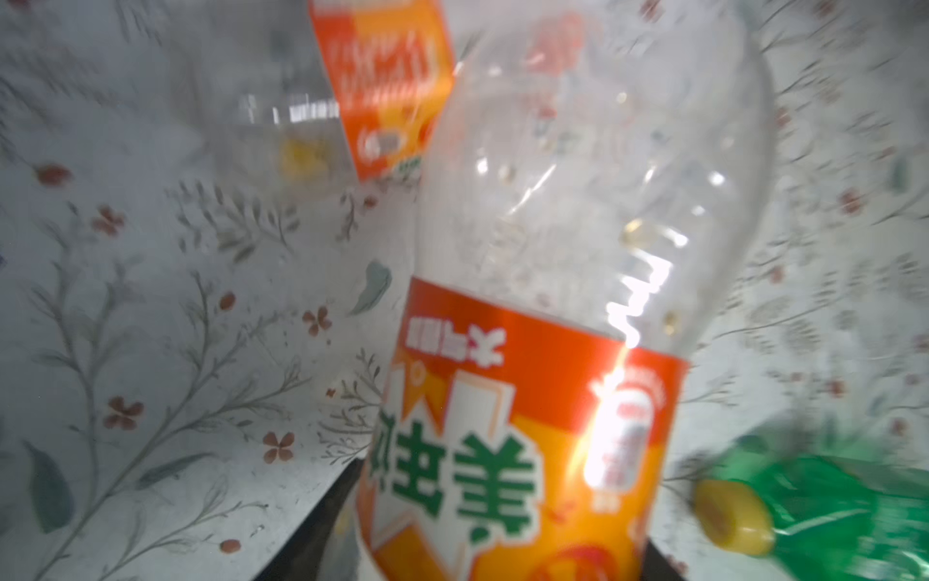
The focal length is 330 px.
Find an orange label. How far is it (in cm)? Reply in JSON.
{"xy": [385, 51], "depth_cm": 10.4}
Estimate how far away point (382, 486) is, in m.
0.061
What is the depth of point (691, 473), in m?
0.185
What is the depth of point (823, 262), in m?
0.211
